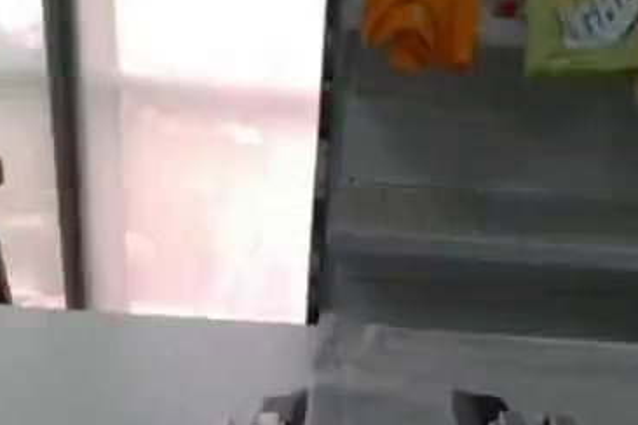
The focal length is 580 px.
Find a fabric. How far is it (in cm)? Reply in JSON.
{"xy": [558, 7], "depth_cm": 91.2}
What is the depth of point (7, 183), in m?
1.606
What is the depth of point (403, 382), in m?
0.401
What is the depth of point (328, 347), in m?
0.442
